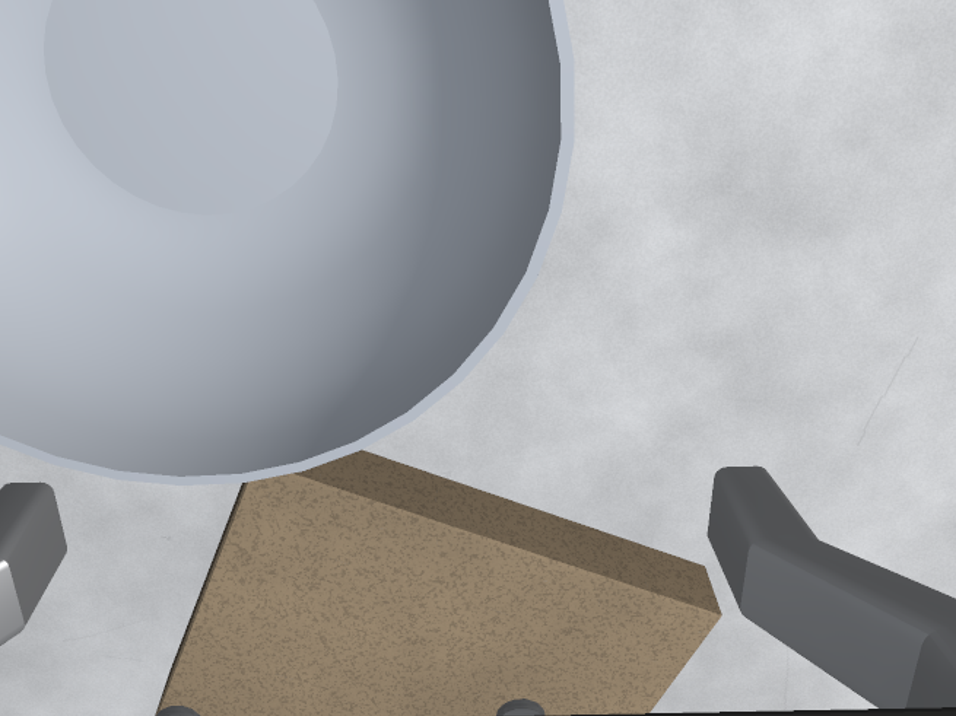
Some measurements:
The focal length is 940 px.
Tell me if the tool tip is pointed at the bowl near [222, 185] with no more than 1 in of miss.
no

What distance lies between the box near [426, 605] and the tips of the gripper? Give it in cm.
16.8 cm

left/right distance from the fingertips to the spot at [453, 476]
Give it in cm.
1.5 cm right

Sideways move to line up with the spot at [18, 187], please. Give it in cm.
10.8 cm left

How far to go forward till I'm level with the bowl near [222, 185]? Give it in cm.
13.2 cm

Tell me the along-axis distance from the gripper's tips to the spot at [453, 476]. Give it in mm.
139 mm

